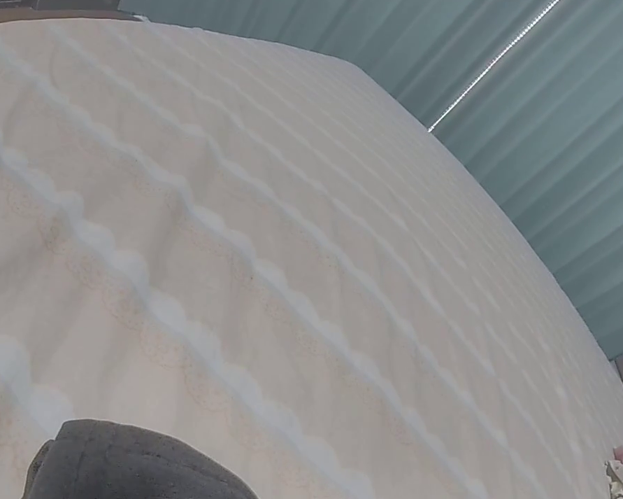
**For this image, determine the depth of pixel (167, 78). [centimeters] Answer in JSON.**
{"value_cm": 37.1}

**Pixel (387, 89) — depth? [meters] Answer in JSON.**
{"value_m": 1.477}

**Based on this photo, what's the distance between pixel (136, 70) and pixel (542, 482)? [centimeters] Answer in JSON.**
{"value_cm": 60.2}

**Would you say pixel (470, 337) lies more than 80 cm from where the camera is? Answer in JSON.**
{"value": false}

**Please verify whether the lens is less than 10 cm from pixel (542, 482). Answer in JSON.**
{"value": false}

